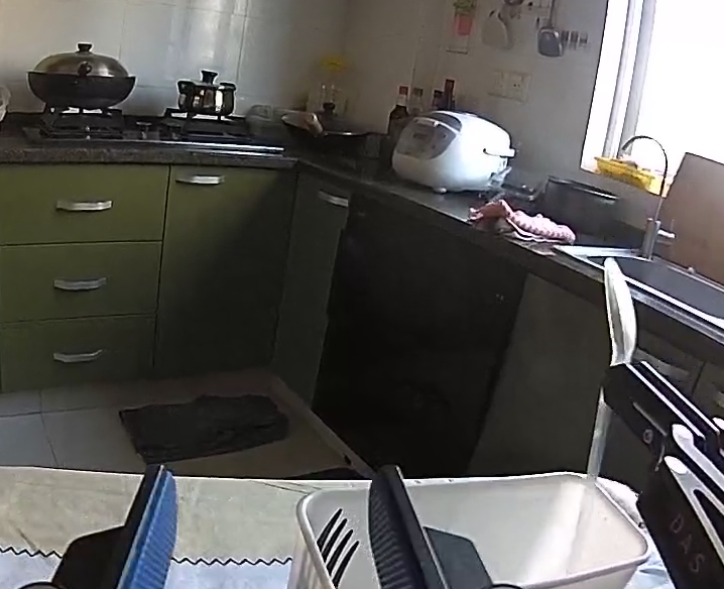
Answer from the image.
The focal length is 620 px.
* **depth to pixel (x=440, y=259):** 135.8 cm
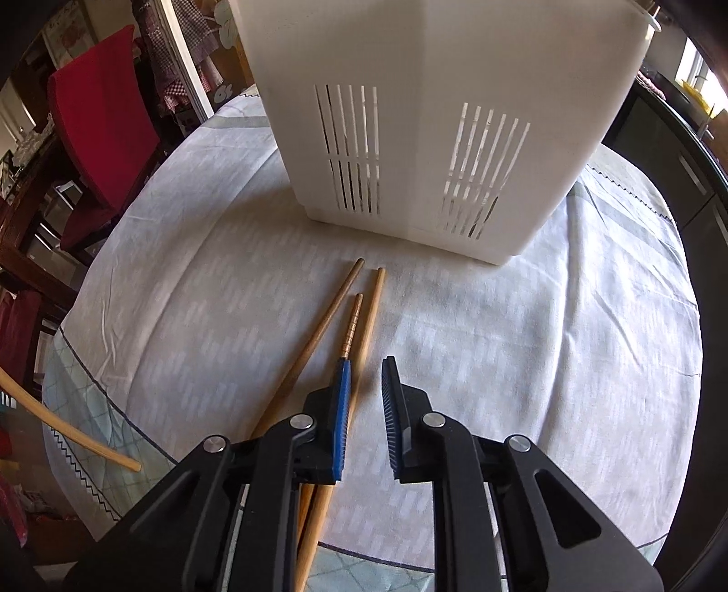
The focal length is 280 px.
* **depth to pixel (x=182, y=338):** 14.6 cm
